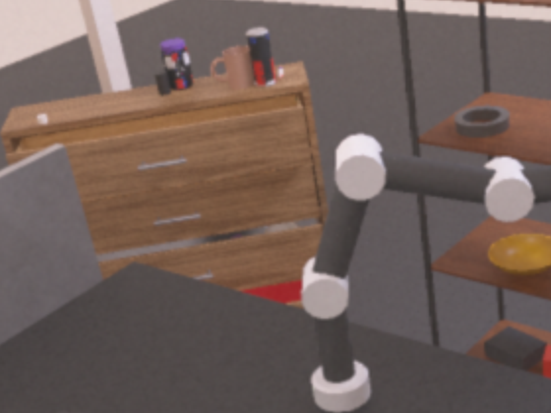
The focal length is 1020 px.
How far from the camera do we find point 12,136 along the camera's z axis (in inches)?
99.49

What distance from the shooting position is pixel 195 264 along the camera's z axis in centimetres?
261.8

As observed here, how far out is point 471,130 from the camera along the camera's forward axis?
6.462 feet

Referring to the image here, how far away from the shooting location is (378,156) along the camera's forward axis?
1.089 meters
